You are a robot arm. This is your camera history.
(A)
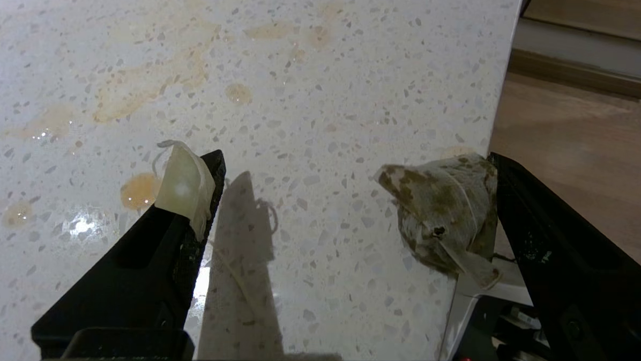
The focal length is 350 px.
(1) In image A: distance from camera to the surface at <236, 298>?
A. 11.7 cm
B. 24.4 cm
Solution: A
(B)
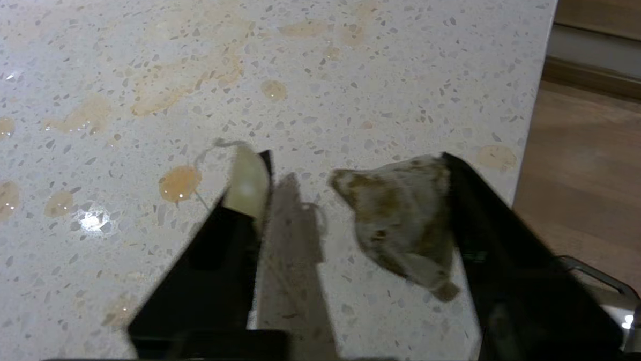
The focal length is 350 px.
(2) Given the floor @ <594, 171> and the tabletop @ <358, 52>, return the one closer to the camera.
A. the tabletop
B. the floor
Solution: A
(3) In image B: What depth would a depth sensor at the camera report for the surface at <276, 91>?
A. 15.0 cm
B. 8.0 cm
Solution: A
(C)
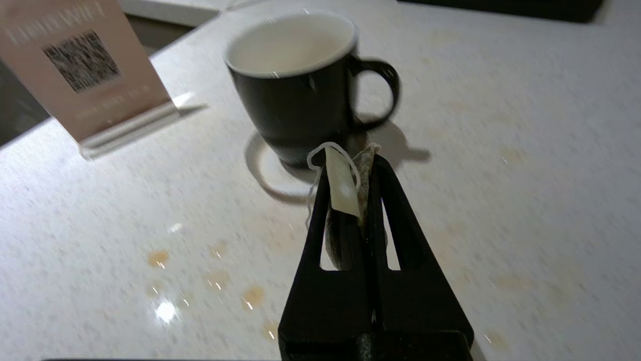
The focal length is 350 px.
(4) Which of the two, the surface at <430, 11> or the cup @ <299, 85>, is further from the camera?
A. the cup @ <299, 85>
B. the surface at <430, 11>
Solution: B
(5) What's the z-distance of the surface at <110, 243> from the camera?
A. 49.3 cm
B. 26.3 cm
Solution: B
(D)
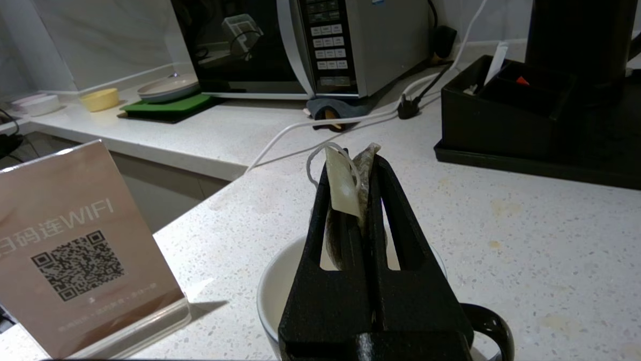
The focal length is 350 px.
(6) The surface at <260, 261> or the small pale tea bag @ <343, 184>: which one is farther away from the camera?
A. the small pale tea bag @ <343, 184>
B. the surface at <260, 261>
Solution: B
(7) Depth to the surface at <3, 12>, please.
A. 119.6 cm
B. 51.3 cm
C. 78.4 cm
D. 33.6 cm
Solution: A
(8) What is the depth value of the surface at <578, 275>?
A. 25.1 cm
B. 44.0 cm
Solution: A
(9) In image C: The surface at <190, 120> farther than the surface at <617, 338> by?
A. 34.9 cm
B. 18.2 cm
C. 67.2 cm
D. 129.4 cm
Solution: B
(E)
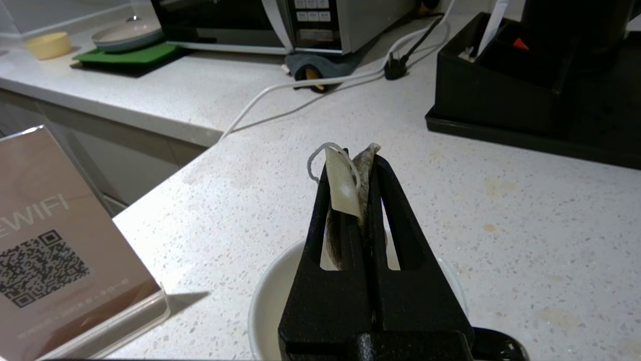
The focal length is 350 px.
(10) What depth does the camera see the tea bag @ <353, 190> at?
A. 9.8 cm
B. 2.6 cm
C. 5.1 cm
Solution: A
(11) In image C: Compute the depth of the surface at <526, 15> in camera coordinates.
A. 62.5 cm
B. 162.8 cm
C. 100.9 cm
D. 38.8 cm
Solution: D
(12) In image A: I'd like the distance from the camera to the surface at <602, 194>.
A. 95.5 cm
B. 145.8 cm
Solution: A
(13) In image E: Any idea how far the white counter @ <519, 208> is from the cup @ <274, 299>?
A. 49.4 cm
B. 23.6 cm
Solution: B
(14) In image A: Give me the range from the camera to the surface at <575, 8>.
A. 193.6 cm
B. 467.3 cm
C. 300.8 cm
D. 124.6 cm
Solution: D
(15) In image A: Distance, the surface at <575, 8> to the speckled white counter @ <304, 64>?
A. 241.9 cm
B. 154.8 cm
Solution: B
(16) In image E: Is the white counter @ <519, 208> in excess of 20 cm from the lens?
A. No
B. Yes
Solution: B
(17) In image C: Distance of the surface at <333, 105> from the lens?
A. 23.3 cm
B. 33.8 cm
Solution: A
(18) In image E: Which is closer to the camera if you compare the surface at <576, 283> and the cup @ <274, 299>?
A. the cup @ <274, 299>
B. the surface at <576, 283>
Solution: A
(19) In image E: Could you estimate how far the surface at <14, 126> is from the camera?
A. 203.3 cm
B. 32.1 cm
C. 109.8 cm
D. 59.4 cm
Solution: C
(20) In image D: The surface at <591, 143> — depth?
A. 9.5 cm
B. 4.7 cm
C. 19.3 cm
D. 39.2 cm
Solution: D
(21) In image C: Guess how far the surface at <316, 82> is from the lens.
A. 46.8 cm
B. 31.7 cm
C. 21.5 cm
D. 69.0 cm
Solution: C
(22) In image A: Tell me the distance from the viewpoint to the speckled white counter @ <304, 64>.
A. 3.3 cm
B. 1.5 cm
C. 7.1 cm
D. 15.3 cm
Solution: D
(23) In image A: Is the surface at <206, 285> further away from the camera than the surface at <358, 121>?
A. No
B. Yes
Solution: A
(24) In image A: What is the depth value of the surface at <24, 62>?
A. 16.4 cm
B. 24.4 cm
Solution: A
